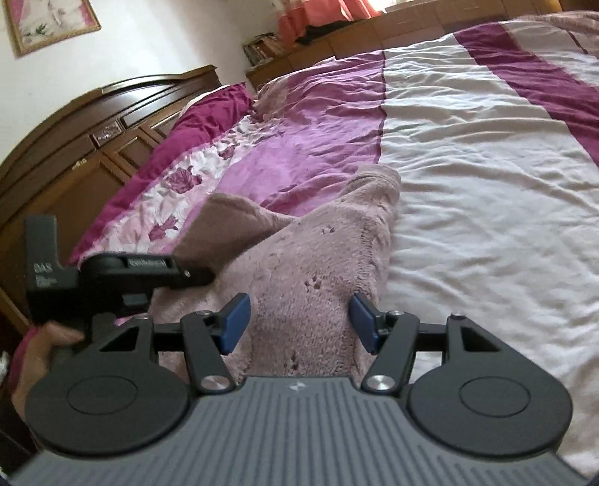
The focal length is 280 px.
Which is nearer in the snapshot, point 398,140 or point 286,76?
point 398,140

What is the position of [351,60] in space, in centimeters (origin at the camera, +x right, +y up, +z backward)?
(20.8, 67.9, -94.0)

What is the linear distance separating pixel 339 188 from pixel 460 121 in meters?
0.23

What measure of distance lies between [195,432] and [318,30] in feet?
8.27

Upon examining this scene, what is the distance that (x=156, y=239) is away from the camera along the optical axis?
563 millimetres

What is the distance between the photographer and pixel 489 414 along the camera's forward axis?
3.8 centimetres

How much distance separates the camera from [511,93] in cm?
35.0

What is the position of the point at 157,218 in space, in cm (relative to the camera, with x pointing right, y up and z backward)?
(-37.0, 3.7, -66.7)

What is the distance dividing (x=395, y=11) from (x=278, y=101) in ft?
4.87

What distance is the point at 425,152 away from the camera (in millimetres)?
344

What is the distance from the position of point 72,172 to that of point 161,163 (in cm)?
47.8

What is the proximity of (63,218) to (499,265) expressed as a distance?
117.8cm

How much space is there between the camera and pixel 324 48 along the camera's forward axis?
6.255ft

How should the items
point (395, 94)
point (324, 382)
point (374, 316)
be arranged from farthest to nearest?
1. point (395, 94)
2. point (374, 316)
3. point (324, 382)

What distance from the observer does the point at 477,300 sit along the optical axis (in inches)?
6.03

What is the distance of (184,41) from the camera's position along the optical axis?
5.259 ft

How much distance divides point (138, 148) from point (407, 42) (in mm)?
1990

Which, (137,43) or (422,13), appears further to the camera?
(422,13)

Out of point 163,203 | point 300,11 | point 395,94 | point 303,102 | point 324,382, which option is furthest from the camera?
point 300,11

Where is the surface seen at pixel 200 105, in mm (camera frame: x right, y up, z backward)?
(-450, 585, -1132)

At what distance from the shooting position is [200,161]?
2.867 ft

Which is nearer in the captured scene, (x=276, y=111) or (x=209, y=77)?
(x=276, y=111)

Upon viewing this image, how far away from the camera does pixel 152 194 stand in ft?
2.42
